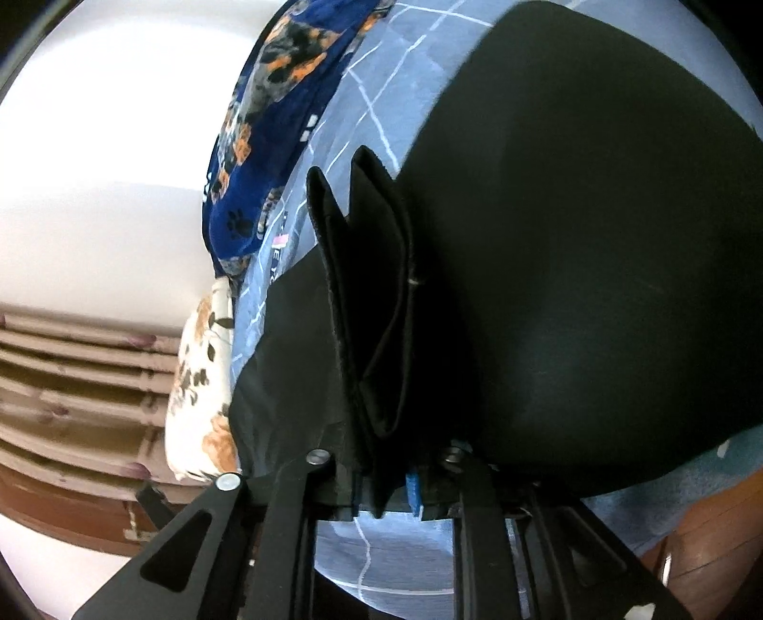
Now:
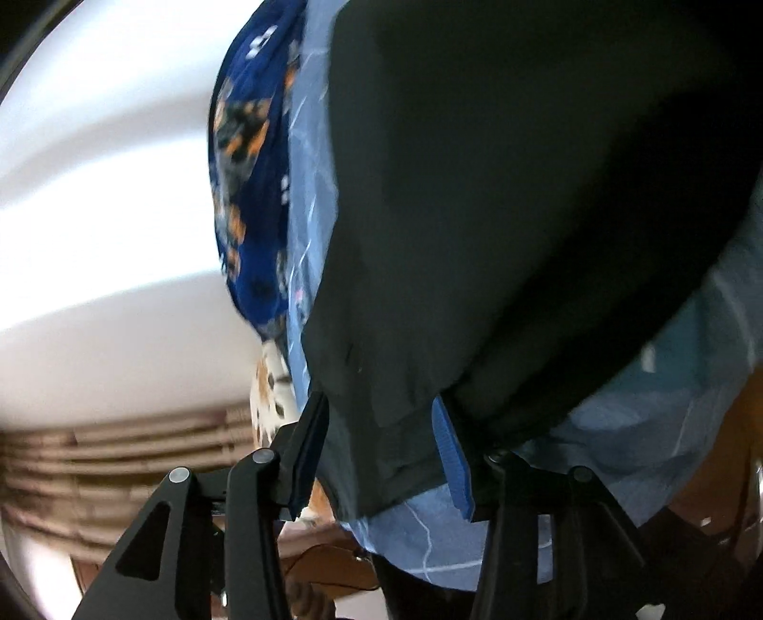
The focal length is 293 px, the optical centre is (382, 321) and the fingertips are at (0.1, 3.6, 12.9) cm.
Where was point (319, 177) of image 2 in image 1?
[362, 127]
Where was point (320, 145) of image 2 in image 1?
[381, 97]
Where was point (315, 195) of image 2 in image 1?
[348, 143]
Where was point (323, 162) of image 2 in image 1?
[377, 114]
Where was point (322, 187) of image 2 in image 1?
[362, 138]
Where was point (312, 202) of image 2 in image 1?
[340, 149]
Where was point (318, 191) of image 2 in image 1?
[354, 141]
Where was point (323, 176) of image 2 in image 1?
[368, 128]
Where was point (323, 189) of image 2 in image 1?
[362, 141]
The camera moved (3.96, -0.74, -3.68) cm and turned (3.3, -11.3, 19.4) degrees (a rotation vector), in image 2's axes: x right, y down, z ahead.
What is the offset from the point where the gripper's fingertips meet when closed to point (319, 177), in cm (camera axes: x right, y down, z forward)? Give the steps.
Match in image 1: (362, 127)
Lens distortion: too large to triangulate
Depth ≈ 26.7 cm
Right of the camera ≈ -6.4 cm
Down from the camera ≈ -14.6 cm
From the fingertips = (right, down, depth) - fingertips = (-6.4, -14.6, 26.7) - (0.1, 3.6, 12.9) = (-6.5, -18.2, 13.8) cm
Between the fingers? no
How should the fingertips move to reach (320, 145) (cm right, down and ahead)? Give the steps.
Match in image 1: (381, 97)
Lens distortion: too large to triangulate
Depth ≈ 25.1 cm
Right of the camera ≈ -6.2 cm
Down from the camera ≈ -17.7 cm
From the fingertips = (right, down, depth) - fingertips = (-6.2, -17.7, 25.1) - (0.1, 3.6, 12.9) = (-6.3, -21.3, 12.2) cm
Between the fingers? no
